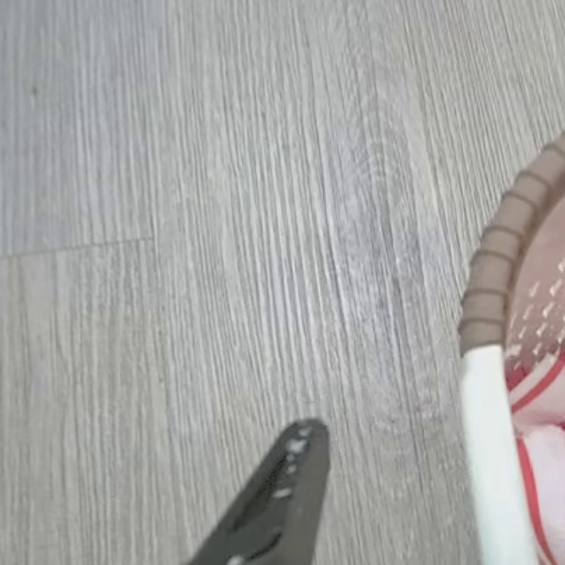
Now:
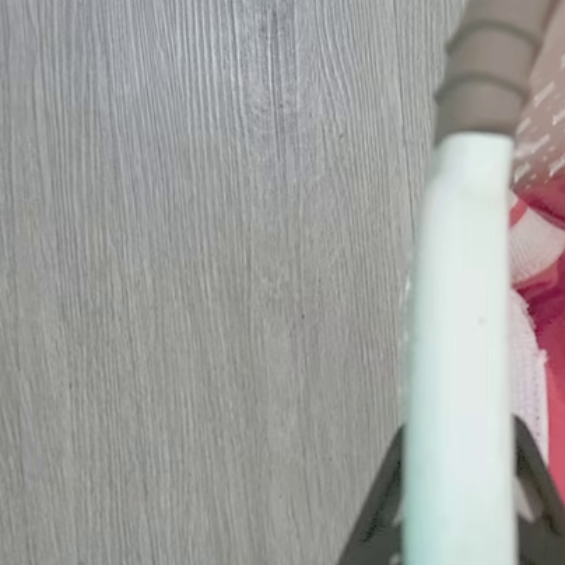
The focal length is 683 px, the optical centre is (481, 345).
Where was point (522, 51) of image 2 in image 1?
moved
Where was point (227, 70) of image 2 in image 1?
[336, 373]
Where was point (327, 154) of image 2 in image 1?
hidden
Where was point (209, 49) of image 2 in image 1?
[308, 348]
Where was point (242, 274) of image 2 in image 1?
out of view
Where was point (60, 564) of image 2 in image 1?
out of view
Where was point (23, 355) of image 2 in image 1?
out of view
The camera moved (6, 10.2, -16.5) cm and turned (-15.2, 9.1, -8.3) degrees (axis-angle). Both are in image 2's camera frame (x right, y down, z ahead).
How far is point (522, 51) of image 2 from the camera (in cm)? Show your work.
In image 1: it moved, so can't triangulate
Estimated depth ~ 8.4 cm
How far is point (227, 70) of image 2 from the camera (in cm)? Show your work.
In image 1: (336, 373)
Lens distortion: small
With the camera's turn undone = (336, 373) rotated by (15.2, -9.1, 8.3) degrees = (222, 155)
Shift in y = 155 - 70 = 85 px
Pixels from centre = 155 - 345 = -190 px
Depth = (focal length * move down - pixels from centre * move ahead) / shift = (683 * 10.2 - (-190) * (-16.5)) / 85 = (6966.6 - 3135) / 85 = 3831.6 / 85 = 45.1 cm
